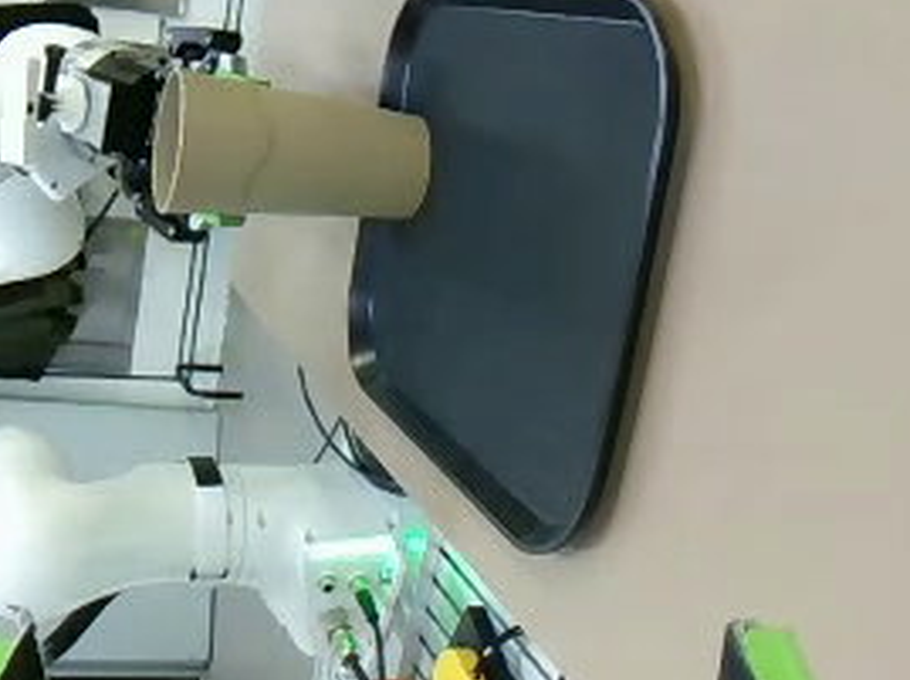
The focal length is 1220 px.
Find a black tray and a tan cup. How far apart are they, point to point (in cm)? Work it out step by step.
Black tray: at (495, 306), depth ≈ 64.7 cm
Tan cup: at (238, 147), depth ≈ 68.2 cm
Gap across the image ≈ 16.6 cm
Depth gap = 68.2 - 64.7 = 3.5 cm
Distance = √(gap across the image² + depth gap²) = √(16.6² + 3.5²) = 17.0 cm
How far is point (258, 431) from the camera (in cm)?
422.8
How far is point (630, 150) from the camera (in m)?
0.527
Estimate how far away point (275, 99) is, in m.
0.698
